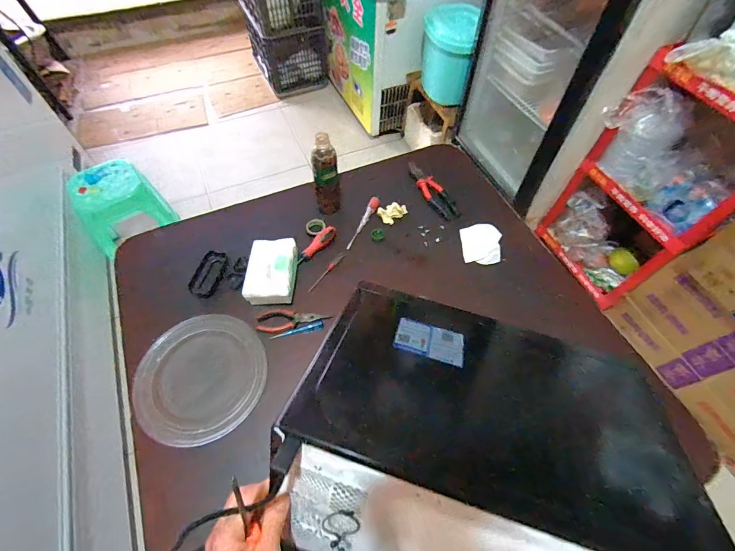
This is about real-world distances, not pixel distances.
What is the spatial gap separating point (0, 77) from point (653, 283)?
2.799m

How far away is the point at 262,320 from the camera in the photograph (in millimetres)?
762

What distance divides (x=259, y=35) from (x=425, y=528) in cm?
281.1

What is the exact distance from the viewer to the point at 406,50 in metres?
1.866

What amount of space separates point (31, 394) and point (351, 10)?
2151mm

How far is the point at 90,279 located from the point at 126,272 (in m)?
0.841

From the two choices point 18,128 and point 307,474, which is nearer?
point 307,474

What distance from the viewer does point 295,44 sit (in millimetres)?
2385

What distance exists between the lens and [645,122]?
111.7cm

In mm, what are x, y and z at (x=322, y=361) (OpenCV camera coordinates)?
(-52, 100, 417)

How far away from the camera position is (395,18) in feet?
5.724

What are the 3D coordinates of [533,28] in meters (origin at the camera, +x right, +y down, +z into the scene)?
(0.597, -0.886, 1.288)

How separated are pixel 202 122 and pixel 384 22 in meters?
1.426

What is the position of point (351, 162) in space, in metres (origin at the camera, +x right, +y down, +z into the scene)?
(-0.091, -0.636, 2.011)

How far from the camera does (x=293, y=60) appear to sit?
8.068ft

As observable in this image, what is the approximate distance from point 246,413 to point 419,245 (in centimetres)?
53.0

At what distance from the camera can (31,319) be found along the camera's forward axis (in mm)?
1104

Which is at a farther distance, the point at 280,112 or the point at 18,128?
the point at 280,112

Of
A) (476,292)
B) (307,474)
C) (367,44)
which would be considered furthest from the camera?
(367,44)

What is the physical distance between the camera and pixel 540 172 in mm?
1463

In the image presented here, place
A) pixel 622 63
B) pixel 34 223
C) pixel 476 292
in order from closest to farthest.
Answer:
pixel 476 292 < pixel 622 63 < pixel 34 223

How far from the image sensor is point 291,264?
80.5 centimetres

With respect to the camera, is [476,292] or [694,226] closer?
[476,292]
